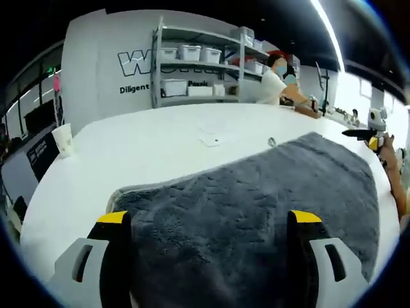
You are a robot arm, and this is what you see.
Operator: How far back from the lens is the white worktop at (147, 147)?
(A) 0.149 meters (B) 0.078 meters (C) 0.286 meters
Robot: (C) 0.286 meters
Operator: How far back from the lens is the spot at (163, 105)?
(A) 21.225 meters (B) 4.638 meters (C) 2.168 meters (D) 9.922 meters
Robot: (C) 2.168 meters
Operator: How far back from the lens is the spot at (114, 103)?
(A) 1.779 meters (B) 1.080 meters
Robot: (A) 1.779 meters
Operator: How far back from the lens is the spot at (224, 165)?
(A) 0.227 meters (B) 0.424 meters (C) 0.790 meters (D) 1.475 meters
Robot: (A) 0.227 meters
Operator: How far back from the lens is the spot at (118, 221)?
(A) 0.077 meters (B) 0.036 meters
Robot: (A) 0.077 meters
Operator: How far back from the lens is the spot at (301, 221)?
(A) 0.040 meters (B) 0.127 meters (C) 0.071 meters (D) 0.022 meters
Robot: (C) 0.071 meters
